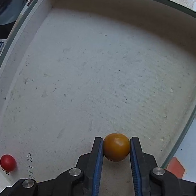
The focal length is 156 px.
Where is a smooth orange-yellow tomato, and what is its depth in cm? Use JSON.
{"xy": [116, 147], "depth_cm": 10.9}
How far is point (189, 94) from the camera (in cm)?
12.8
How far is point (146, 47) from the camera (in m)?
0.140
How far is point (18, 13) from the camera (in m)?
0.533
